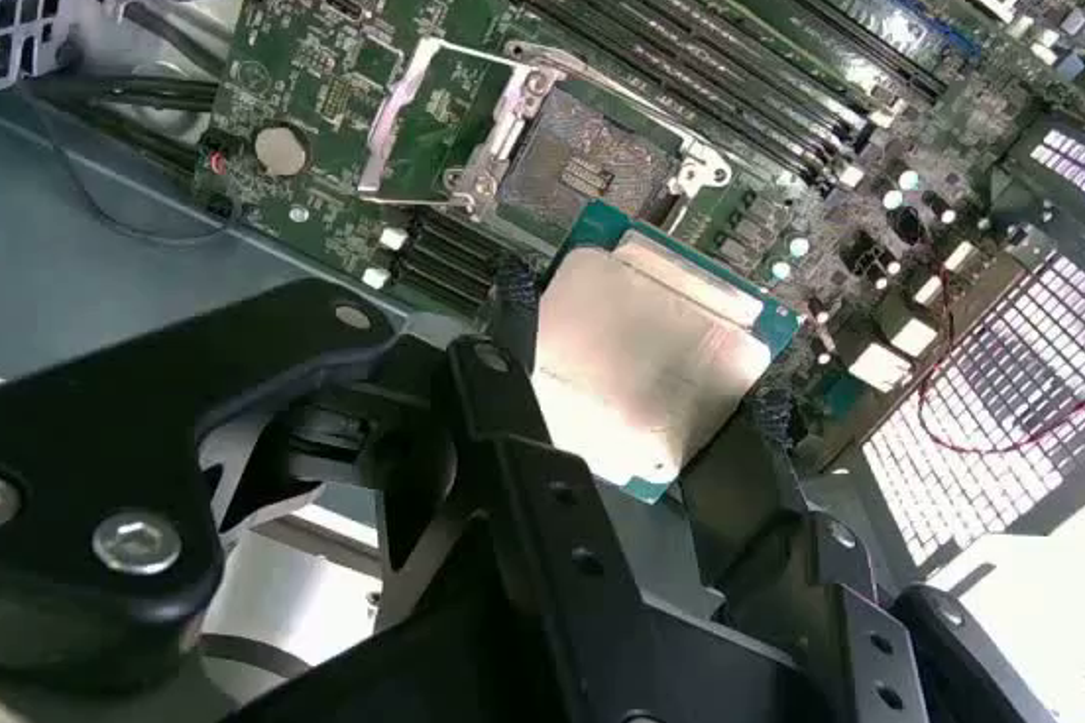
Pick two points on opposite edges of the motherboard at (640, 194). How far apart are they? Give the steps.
Actual span: about 32.8 cm
Edges: (199, 194), (987, 194)
Span in pixels = 987 - 199 = 788 px
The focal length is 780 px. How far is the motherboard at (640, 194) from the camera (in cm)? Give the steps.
Depth = focal length * actual span / span in pixels = 780 * 32.8 / 788 = 32.5 cm
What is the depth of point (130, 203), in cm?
30.8
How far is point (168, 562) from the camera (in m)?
0.061
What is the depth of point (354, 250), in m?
0.341
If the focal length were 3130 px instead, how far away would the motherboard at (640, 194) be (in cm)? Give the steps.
Depth = focal length * actual span / span in pixels = 3130 * 32.8 / 788 = 130.3 cm
